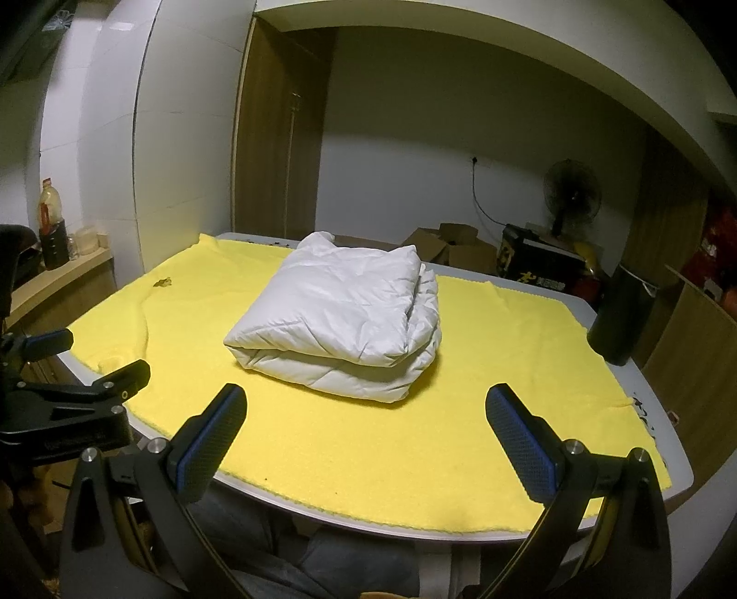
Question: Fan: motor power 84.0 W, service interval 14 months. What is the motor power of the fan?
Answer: The fan's motor power is 84.0 W.

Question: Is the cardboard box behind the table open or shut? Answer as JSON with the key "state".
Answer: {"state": "open"}

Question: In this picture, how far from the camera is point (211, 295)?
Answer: 59.4cm.

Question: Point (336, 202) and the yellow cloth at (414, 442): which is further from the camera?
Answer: Point (336, 202).

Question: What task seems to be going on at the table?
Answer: Someone seems to be folding or handling bedding with a gripper.

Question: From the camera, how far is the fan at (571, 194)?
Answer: 135.4cm.

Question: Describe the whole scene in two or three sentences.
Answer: A folded white quilt rests on a yellow cloth spread over a table, with black gripper jaws in the foreground. Behind the table are cardboard boxes, a fan and a plain wall, with wooden panels to either side. A bottle stands on a ledge at the left, and a dark cylindrical container is at the right.

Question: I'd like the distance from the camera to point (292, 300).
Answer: 39.8cm.

